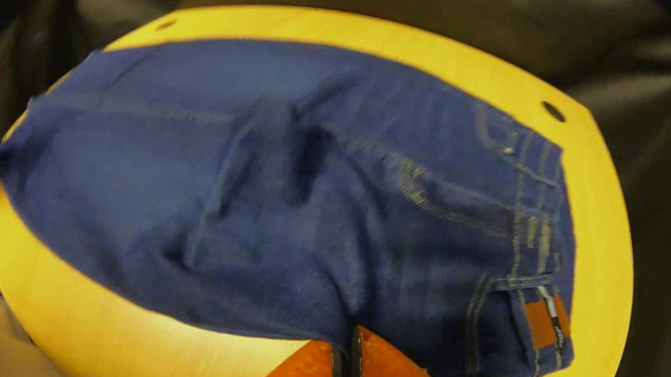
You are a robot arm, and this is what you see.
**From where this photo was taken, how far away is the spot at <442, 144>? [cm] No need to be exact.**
27 centimeters

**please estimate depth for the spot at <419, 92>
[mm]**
317 millimeters

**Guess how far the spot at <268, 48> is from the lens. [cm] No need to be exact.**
35 centimeters

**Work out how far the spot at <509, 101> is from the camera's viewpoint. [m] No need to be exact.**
0.38 meters

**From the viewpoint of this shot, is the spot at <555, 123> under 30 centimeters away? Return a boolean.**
false

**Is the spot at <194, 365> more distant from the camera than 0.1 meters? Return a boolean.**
true

